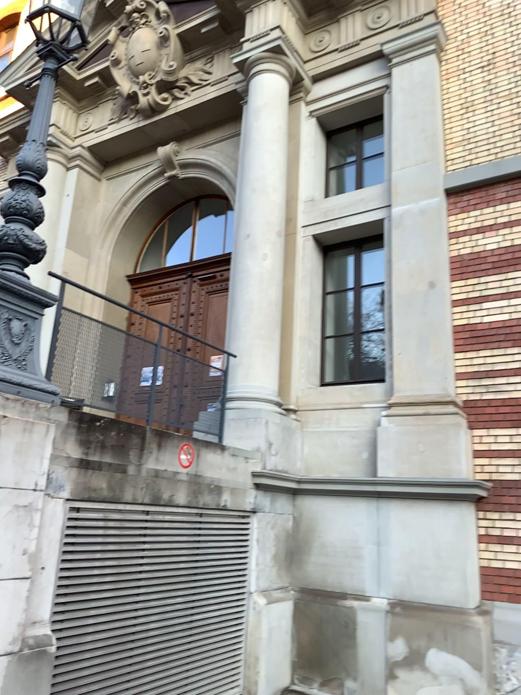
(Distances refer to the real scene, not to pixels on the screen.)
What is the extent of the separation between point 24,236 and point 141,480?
187 cm

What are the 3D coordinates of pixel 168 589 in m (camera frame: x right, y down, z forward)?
(-0.67, 1.84, 4.25)

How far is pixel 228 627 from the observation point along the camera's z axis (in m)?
4.83

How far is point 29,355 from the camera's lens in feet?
11.9

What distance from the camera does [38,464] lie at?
330 centimetres

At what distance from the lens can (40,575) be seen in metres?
3.29

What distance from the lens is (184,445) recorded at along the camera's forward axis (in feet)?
14.9

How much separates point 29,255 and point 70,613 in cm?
228

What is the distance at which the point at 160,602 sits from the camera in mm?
4164

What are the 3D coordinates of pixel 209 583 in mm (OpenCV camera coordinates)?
(-410, 1977, 4672)

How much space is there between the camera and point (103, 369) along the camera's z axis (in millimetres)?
4578

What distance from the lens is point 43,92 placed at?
418 cm

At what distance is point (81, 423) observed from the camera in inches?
145

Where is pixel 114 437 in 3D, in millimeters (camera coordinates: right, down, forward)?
(-988, 659, 3908)
